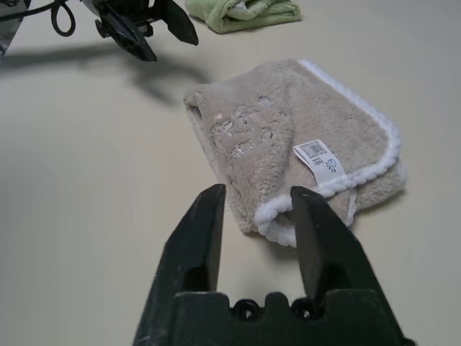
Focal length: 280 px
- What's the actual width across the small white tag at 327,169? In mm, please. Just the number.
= 32
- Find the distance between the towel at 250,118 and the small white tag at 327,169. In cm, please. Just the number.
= 6.9
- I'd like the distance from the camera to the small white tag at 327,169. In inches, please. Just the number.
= 7.5
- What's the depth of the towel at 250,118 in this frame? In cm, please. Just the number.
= 21.9
